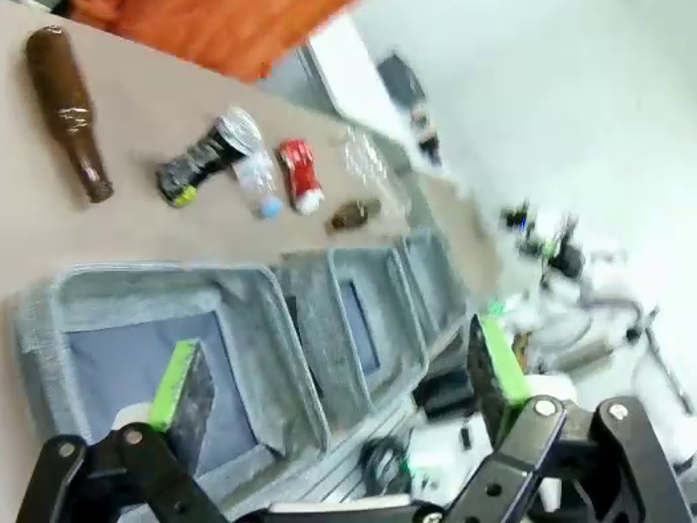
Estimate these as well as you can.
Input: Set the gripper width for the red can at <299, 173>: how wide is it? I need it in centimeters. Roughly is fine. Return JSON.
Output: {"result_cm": 5}
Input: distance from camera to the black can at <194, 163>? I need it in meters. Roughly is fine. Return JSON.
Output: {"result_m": 0.51}
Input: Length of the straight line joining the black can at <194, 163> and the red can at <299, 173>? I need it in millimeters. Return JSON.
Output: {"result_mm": 295}
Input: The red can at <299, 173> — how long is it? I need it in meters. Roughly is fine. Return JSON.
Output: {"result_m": 0.13}
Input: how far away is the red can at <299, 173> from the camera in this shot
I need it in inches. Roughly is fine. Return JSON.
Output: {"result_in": 31}
